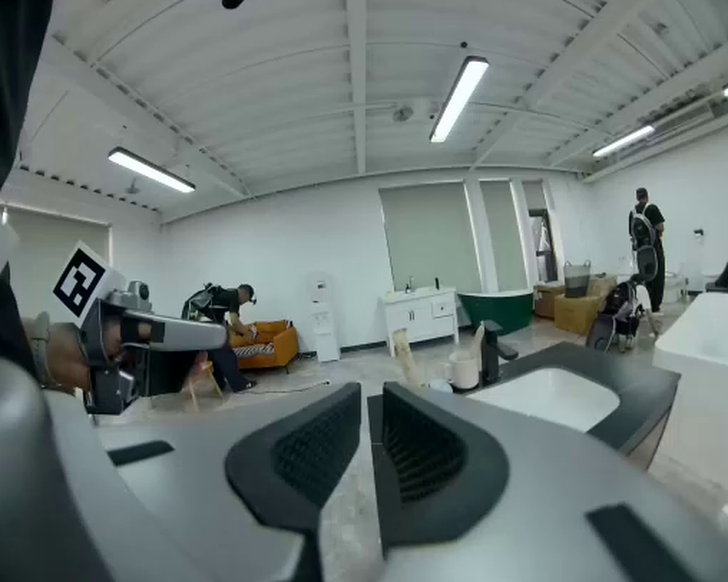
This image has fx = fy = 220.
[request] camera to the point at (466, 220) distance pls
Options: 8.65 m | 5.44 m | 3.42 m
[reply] 3.42 m
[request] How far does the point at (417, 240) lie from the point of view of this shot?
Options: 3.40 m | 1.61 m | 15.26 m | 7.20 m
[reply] 3.40 m
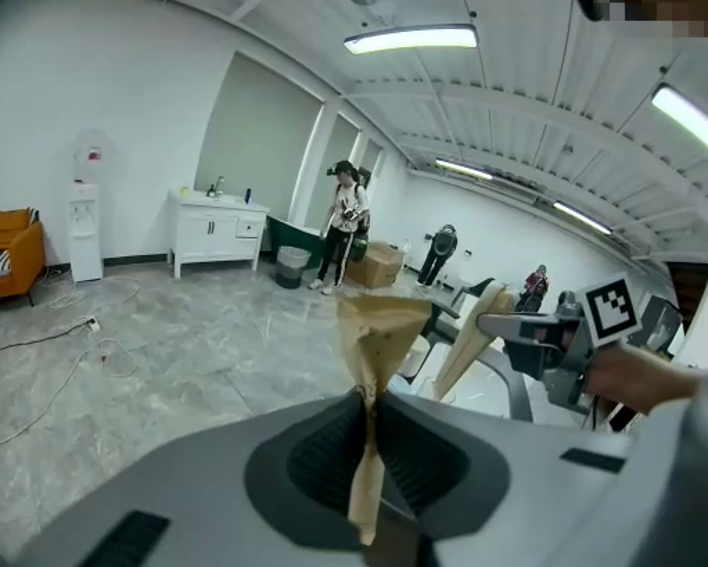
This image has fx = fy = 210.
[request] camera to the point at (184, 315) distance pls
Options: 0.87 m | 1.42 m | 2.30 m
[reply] 1.42 m
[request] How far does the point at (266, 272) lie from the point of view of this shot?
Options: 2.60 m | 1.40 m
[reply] 2.60 m
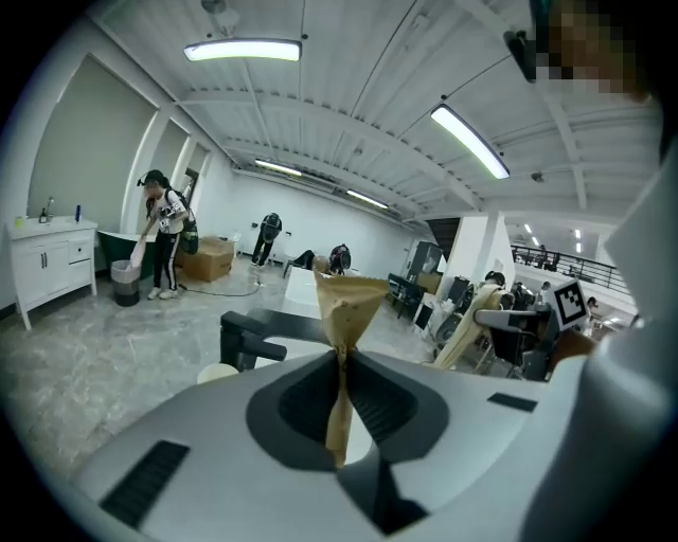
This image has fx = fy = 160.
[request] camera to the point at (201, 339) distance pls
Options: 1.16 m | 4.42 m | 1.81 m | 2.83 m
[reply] 1.16 m
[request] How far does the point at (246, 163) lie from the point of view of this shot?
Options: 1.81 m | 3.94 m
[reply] 3.94 m
